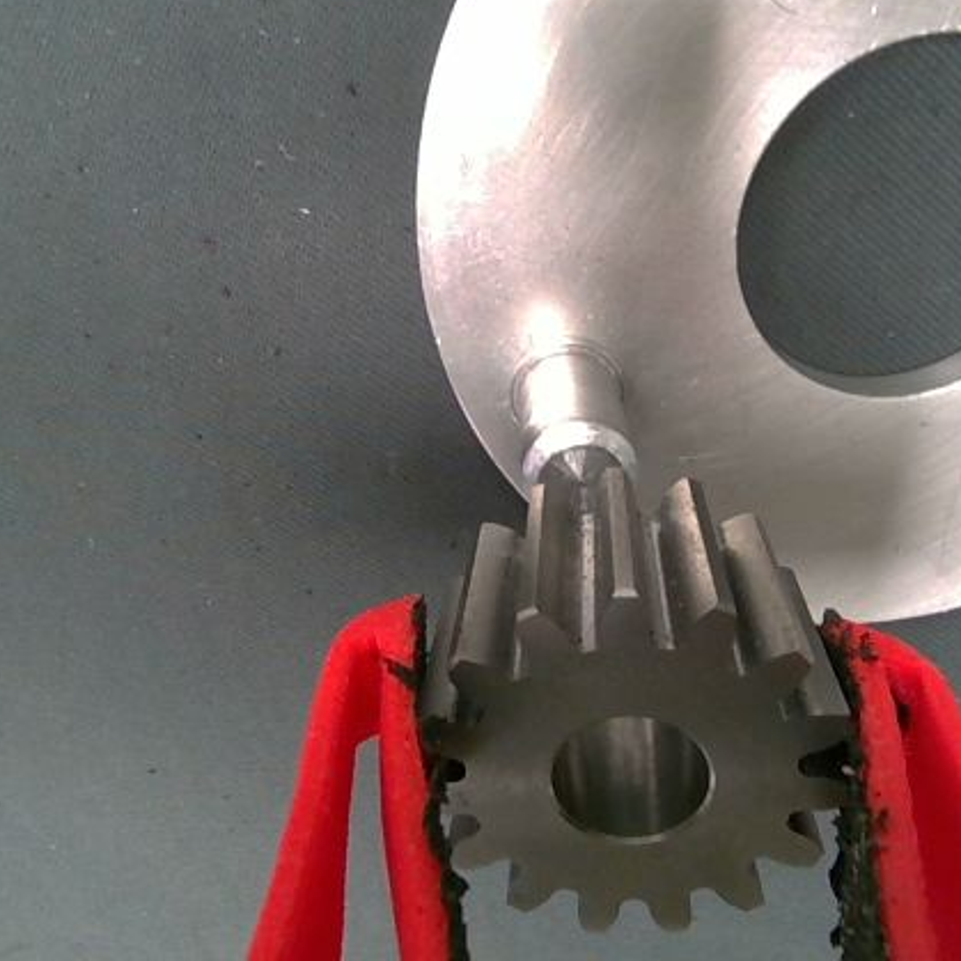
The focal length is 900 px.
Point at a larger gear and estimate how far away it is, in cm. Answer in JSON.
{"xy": [634, 696], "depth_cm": 7.9}
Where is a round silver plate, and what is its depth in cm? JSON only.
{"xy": [654, 10], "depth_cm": 11.2}
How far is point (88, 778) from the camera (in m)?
0.179
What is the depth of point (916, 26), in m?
0.114
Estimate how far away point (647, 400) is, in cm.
13.7
